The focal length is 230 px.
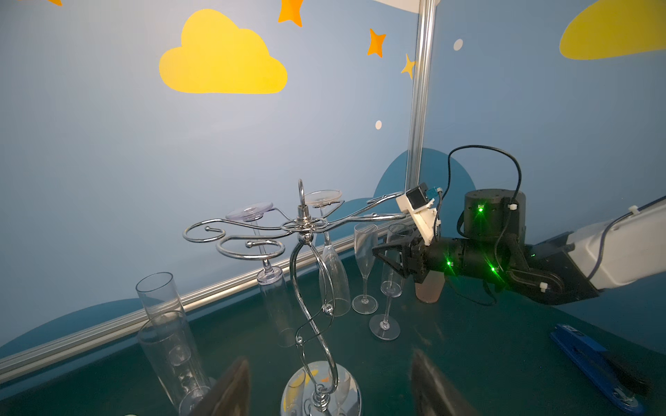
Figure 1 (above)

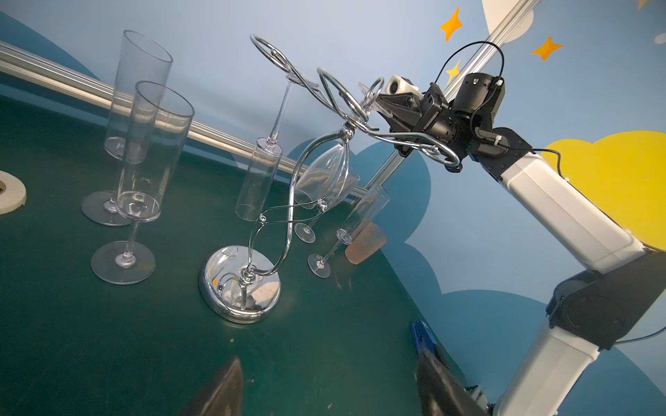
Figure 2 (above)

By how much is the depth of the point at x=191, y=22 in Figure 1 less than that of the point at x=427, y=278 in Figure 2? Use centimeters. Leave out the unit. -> 40.1
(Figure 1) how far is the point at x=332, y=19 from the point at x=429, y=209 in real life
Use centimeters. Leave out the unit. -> 50.7
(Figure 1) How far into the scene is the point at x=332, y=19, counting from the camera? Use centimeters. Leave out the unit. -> 56.6
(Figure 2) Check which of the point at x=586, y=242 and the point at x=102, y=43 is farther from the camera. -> point at x=102, y=43
